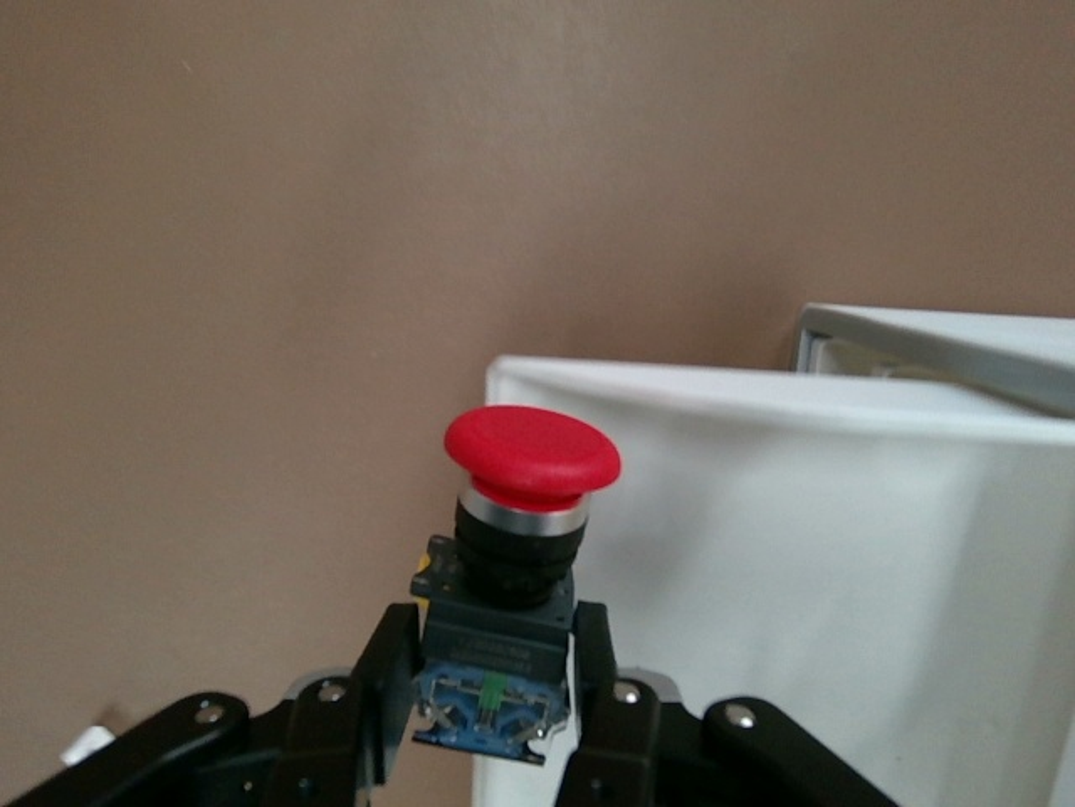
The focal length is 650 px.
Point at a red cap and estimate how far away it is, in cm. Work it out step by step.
Pixel: (531, 458)
Opposite edges: (445, 444), (619, 473)
Apparent size = √((619 - 445)² + (473 - 444)²) = 176 px
Physical size ≈ 3.8 cm
Depth = focal length × physical size / apparent size = 650 × 3.8 / 176 = 14.0 cm
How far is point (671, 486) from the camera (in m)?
0.20
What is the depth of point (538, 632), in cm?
14.4
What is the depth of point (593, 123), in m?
0.33
